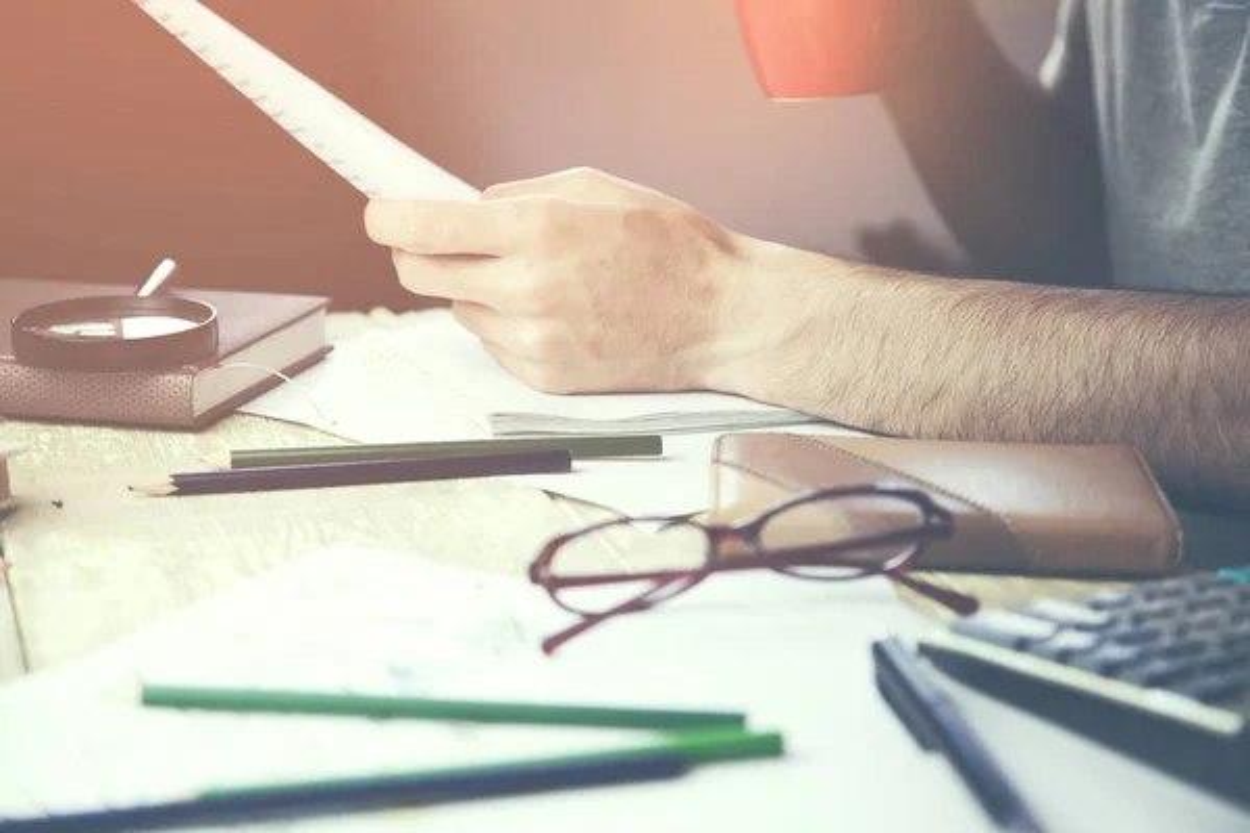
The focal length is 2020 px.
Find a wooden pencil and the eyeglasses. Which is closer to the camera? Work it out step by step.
Wooden pencil: pixel (440, 448), depth: about 75.4 cm
Eyeglasses: pixel (742, 544), depth: about 62.0 cm
Comparison: 62.0 < 75.4
Answer: eyeglasses
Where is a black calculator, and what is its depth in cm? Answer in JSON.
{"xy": [1128, 667], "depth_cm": 53.8}
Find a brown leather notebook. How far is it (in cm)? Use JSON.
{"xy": [980, 496], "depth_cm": 66.4}
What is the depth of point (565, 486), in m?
0.745
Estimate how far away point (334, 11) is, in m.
1.130
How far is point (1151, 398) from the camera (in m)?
0.781
